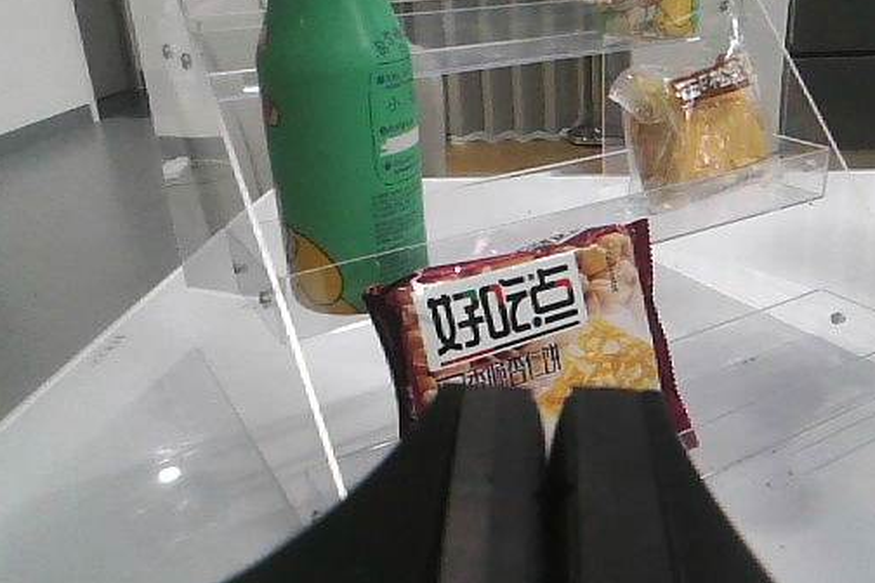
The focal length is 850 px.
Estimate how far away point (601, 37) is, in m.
0.51
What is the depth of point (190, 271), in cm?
61.6
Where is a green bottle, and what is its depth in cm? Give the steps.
Position in the image: (332, 49)
Edge pixels: (262, 104), (411, 83)
Apparent span = sqrt((411 - 262)**2 + (104 - 83)**2) = 150 px
True span ~ 6.3 cm
Depth = focal length * true span / apparent span = 850 * 6.3 / 150 = 35.7 cm
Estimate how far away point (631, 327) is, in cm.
40.1
